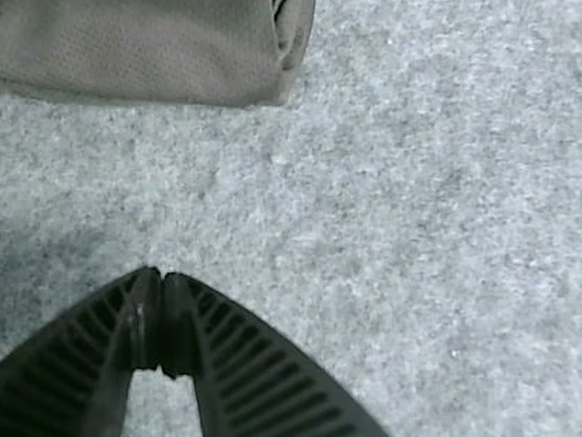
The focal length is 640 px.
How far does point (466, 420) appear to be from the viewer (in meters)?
0.16

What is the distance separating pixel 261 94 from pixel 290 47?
13 millimetres

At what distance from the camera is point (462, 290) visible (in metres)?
0.17

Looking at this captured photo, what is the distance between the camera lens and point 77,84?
14.9 centimetres

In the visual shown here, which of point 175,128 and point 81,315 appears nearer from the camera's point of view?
point 81,315

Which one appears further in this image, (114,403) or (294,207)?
(294,207)

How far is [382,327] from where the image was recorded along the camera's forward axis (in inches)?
6.36

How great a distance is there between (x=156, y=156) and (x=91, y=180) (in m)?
0.02

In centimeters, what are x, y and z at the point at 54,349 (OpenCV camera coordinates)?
(-3.7, 2.1, 10.0)

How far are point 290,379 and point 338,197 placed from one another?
0.07 metres

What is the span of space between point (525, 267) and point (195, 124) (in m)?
0.09

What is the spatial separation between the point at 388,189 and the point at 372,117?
20 mm

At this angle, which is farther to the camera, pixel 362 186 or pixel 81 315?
pixel 362 186

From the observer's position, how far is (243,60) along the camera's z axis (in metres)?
0.14

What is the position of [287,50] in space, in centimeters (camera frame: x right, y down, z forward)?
(-0.1, -4.0, 15.0)

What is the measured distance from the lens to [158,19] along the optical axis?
14.2 cm

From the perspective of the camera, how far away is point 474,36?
17.9 cm

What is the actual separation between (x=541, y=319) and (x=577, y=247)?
0.02 metres

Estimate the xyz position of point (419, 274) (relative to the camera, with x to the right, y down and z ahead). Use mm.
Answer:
(31, 14, 165)

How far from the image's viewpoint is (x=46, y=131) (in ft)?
0.53

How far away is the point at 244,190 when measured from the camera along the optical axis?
6.46 inches
